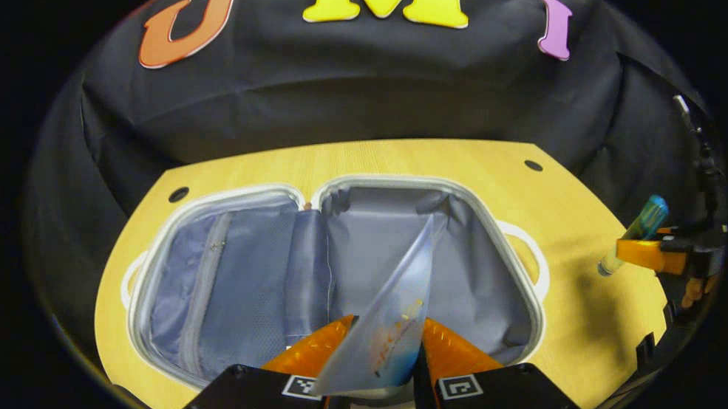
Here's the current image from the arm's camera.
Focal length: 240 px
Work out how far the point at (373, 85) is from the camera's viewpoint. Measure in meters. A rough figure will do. ~0.44 meters.
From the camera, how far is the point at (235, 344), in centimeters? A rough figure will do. ~15 centimeters.
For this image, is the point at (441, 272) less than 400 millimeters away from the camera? Yes.
